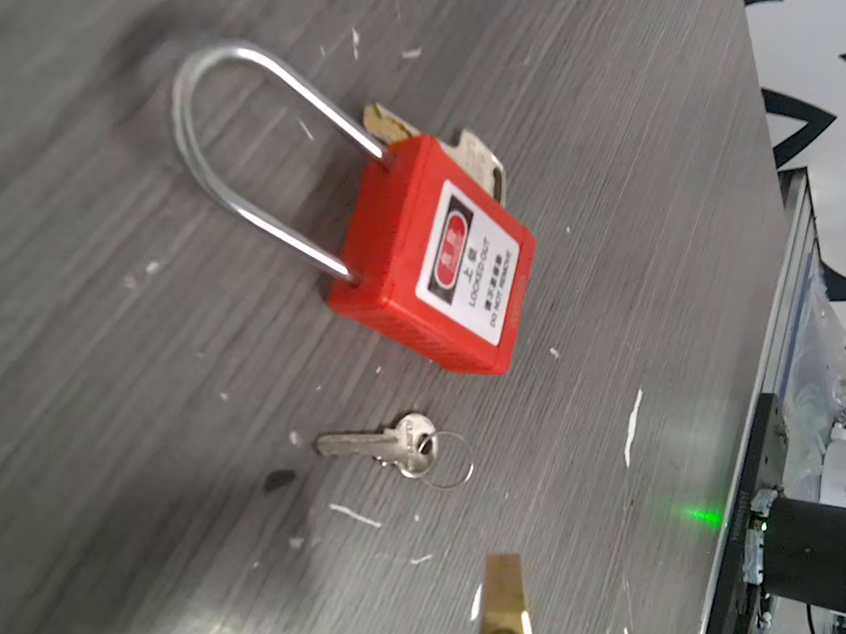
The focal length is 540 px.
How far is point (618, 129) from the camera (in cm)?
22.8
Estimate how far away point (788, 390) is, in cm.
45.5
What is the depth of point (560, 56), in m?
0.193
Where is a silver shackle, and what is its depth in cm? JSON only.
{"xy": [222, 53], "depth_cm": 9.9}
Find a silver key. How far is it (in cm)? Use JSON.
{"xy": [407, 445], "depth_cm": 14.1}
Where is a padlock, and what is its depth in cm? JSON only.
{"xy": [433, 265], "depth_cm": 12.2}
